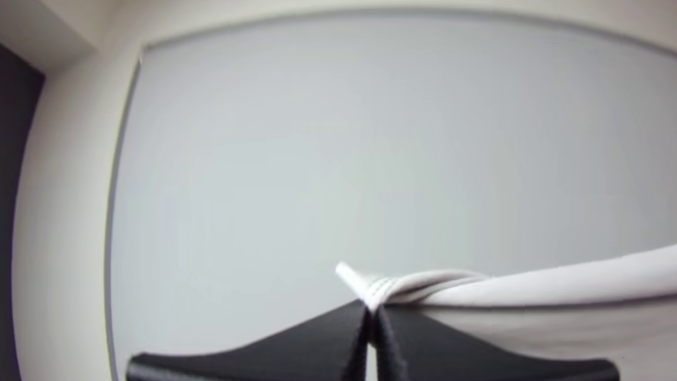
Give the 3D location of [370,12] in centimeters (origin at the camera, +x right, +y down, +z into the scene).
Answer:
(6.4, -40.9, 73.5)

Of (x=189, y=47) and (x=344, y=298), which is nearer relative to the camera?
(x=344, y=298)

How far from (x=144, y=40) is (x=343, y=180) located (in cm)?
72.7

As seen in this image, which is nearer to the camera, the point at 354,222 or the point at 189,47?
the point at 354,222

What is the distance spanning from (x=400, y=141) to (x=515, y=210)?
9.99 inches

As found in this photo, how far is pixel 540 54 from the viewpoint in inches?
25.82

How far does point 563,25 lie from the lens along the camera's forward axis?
0.664 metres

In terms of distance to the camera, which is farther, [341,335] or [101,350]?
[101,350]

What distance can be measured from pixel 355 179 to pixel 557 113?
0.443 meters

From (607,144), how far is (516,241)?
0.316 meters

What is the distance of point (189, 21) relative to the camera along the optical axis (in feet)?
2.674

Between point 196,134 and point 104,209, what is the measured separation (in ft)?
1.043

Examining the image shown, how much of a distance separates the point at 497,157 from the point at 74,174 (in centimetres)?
106.4

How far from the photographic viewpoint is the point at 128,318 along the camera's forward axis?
0.676 metres

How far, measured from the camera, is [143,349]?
2.150 ft

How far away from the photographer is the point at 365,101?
0.687 meters

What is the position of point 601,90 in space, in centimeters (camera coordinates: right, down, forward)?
(59.0, -24.3, 61.8)

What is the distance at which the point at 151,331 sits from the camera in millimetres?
660

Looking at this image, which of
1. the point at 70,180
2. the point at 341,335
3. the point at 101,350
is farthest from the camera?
the point at 70,180

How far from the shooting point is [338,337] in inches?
2.60

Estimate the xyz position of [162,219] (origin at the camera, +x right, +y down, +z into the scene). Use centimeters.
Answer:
(-38.6, 5.7, 70.5)

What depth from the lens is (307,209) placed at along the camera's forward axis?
65.8 cm

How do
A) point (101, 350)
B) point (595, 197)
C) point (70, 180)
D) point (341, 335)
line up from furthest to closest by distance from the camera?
point (70, 180) → point (101, 350) → point (595, 197) → point (341, 335)
